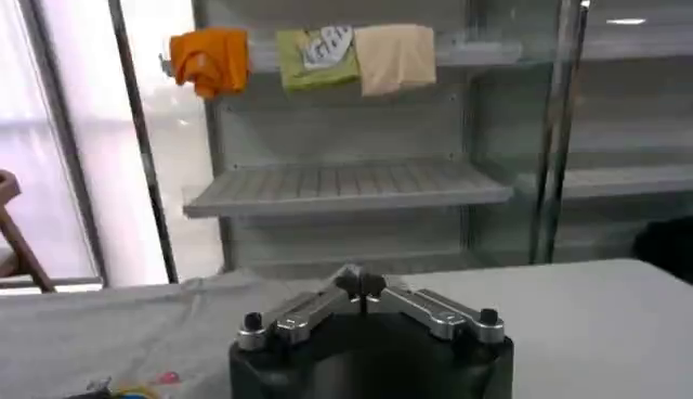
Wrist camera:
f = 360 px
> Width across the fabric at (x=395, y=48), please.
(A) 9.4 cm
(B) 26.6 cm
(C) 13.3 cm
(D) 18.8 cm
(D)
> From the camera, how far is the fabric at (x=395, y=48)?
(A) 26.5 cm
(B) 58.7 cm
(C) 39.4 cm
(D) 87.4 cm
(D)
